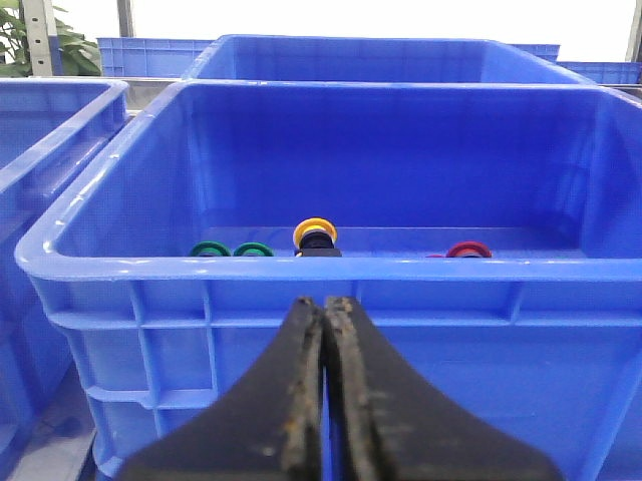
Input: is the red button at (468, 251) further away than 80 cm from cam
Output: No.
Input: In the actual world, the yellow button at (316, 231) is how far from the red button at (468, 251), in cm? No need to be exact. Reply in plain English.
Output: Looks like 13 cm.
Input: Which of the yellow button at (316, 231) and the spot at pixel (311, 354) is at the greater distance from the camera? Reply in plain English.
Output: The yellow button at (316, 231) is further away.
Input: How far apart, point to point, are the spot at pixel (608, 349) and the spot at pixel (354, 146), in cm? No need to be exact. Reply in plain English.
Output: The distance is about 32 cm.
